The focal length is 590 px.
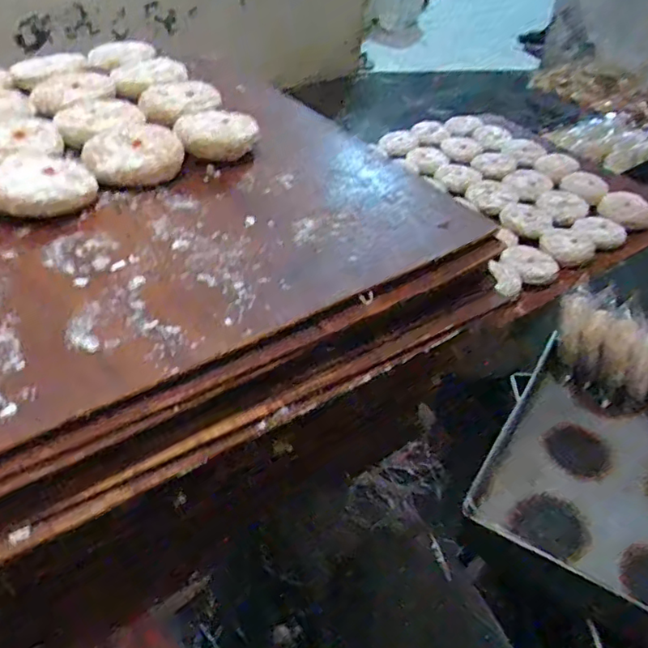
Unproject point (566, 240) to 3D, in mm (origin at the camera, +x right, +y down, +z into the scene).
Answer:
(399, -136, 964)

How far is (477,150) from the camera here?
1.28m

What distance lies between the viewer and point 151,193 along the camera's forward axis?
55.0 cm

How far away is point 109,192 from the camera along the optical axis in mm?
549

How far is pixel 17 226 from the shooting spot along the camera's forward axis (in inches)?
19.77

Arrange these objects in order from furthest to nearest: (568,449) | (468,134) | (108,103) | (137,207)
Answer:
1. (468,134)
2. (568,449)
3. (108,103)
4. (137,207)

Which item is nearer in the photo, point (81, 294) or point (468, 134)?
point (81, 294)

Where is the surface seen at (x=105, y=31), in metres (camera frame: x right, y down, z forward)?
(-0.757, -1.016, 2.035)

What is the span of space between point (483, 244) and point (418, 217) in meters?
0.06

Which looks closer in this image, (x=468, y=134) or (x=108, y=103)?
(x=108, y=103)

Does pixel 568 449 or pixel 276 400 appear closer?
pixel 276 400

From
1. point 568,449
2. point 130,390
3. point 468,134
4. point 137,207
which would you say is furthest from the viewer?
point 468,134

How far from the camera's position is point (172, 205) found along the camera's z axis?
53.8cm

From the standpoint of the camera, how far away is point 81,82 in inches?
26.61

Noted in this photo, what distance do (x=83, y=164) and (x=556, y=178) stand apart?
0.98 meters

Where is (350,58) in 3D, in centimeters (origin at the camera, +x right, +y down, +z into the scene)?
(12.1, -122.0, 269.7)

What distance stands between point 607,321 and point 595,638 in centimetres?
37.2

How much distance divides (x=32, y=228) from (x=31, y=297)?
0.310ft

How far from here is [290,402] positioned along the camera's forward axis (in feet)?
1.43

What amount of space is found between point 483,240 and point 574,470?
1.246 feet

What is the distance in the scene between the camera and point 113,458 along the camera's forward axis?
376 millimetres

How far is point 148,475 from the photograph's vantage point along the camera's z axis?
0.39m

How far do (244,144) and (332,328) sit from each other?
255mm
